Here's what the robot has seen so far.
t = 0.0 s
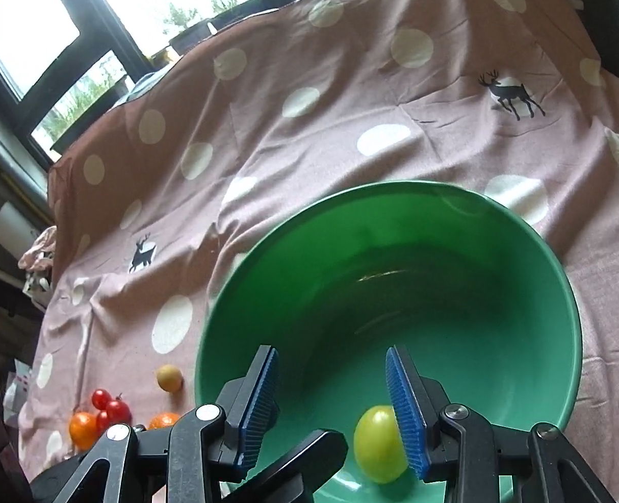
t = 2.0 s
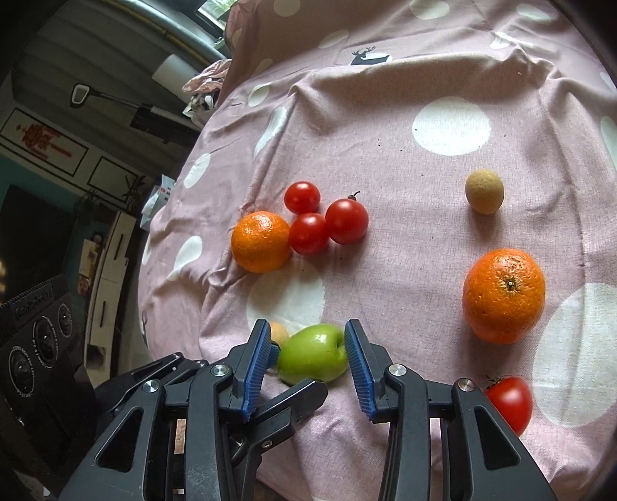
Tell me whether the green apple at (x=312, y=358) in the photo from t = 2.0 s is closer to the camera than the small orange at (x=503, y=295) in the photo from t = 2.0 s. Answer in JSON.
{"result": false}

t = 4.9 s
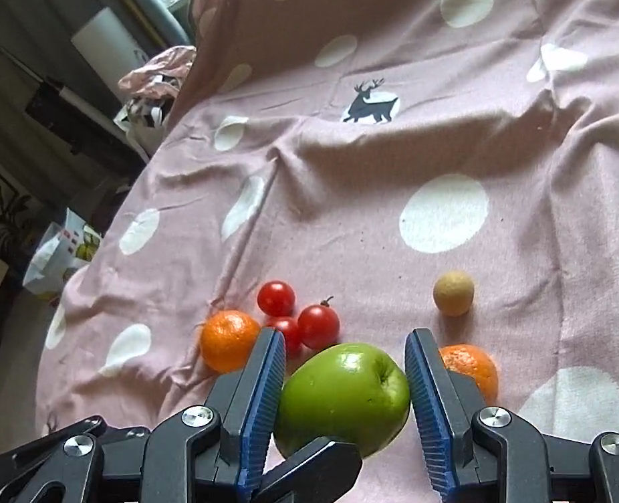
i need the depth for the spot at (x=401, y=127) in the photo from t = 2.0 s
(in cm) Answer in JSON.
{"result_cm": 16.7}

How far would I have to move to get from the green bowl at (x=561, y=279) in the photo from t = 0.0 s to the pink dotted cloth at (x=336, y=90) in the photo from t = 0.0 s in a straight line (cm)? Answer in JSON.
{"result_cm": 44.3}

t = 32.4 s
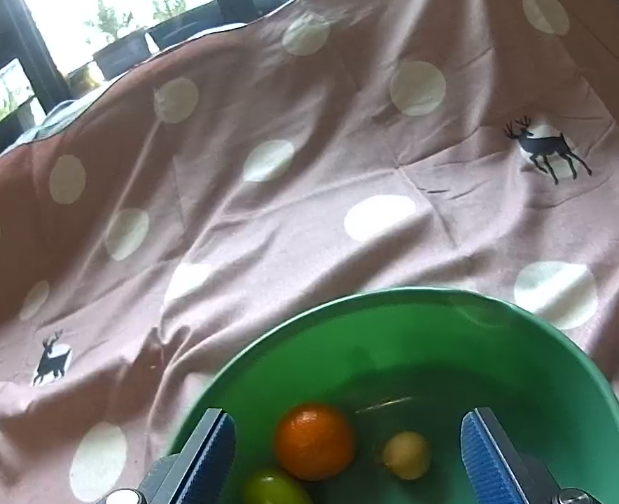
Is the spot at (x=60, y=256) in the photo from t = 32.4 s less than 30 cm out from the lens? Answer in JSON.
{"result": false}

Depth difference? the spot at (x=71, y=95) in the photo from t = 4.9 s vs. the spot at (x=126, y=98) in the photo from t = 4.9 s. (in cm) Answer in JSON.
{"result_cm": 42.3}

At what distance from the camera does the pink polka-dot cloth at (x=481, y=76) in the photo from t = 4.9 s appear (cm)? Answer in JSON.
{"result_cm": 35.7}

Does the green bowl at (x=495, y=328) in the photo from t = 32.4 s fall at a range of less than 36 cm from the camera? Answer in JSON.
{"result": true}

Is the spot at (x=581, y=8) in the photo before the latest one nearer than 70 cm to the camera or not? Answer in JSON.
{"result": true}

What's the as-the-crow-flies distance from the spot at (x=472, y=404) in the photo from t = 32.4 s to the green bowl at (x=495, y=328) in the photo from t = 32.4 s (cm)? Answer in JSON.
{"result_cm": 5.5}

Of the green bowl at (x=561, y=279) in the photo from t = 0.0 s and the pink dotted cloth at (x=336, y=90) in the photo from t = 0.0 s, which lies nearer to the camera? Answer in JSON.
{"result": "green bowl"}

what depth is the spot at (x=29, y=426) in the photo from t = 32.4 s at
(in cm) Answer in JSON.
{"result_cm": 32.6}

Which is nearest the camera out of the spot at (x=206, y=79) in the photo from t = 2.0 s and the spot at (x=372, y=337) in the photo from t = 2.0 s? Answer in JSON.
{"result": "spot at (x=372, y=337) in the photo from t = 2.0 s"}

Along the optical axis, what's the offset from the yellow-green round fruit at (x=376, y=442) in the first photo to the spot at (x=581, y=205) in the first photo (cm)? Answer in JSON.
{"result_cm": 6.0}

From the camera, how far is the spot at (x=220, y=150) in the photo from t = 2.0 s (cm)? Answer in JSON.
{"result_cm": 33.7}

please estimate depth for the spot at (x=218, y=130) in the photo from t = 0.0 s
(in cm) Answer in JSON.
{"result_cm": 51.0}

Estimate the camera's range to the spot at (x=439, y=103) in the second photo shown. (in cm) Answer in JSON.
{"result_cm": 14.9}

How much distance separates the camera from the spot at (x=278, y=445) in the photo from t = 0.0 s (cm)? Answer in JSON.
{"result_cm": 17.7}

